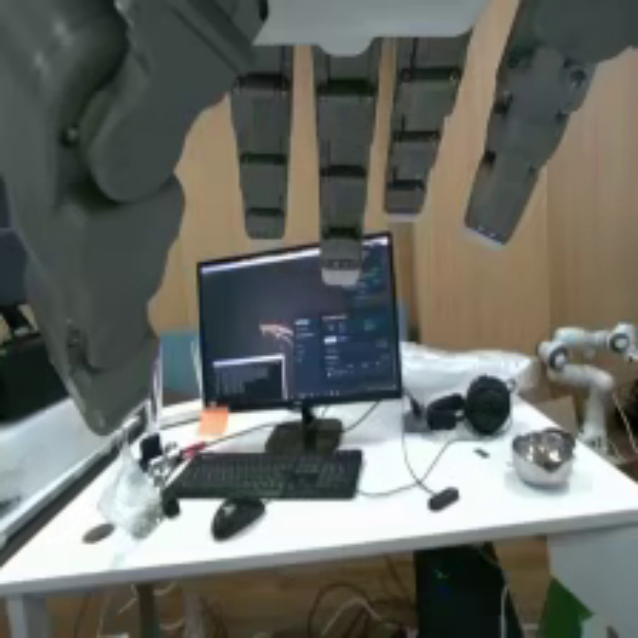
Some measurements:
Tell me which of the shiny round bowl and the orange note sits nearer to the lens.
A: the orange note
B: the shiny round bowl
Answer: B
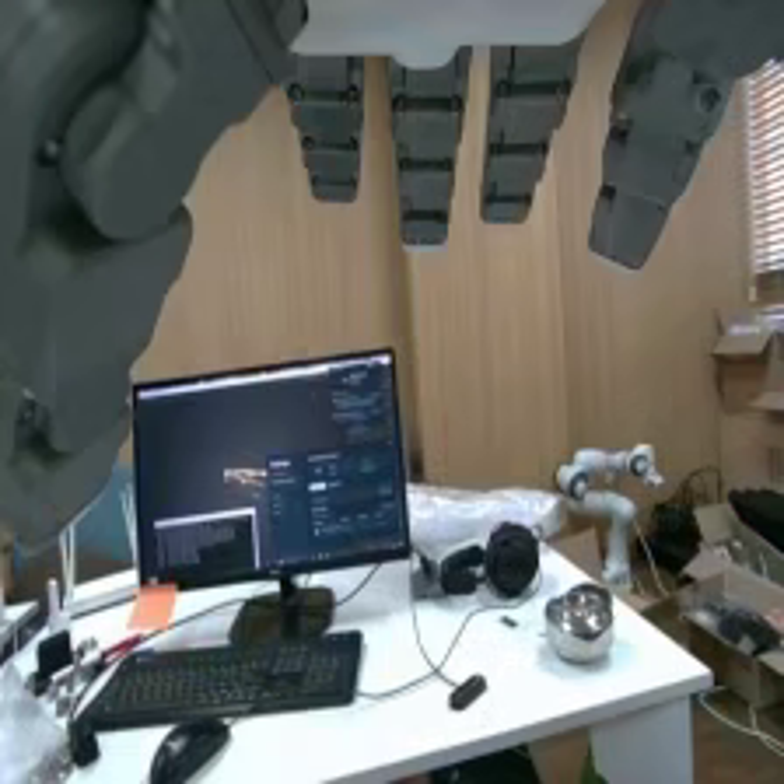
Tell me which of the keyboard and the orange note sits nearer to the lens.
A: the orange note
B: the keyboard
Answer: B
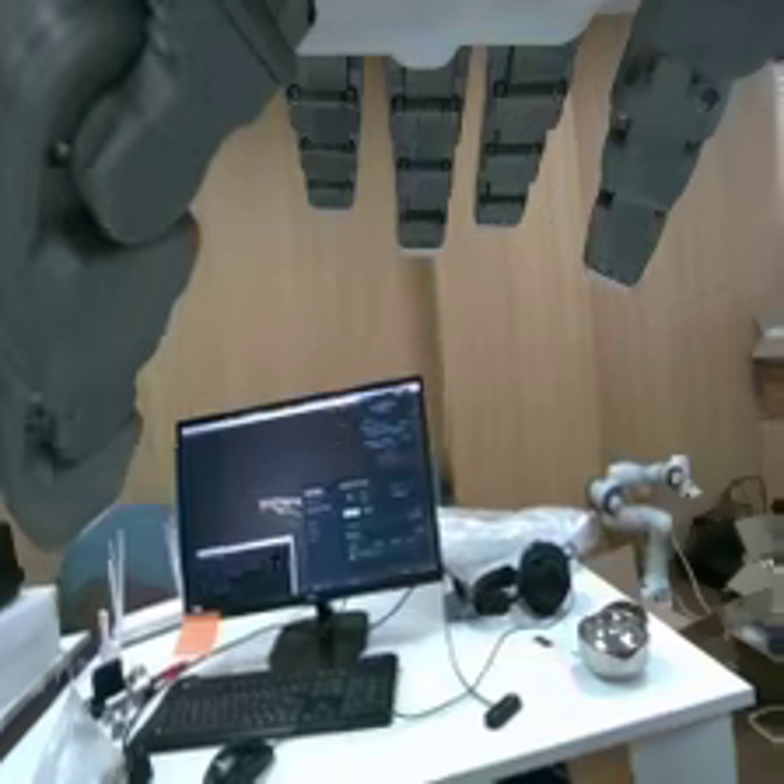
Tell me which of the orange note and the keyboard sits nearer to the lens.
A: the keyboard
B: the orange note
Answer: A
